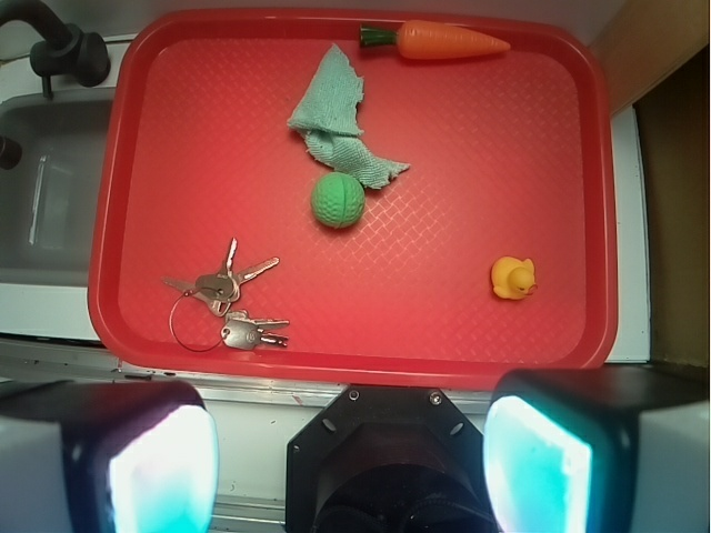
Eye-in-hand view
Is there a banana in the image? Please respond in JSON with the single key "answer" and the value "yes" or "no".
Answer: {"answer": "no"}
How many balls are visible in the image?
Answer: One ball
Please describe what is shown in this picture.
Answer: The picture shows a red tray holding an orange carrot, a teal cloth, a green ball, a bunch of keys and a small yellow duck, with a gripper at the lower edge and part of a sink at the left.
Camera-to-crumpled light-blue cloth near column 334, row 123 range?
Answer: 301 millimetres.
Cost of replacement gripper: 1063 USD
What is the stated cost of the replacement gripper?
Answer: The replacement gripper costs 1063 USD.
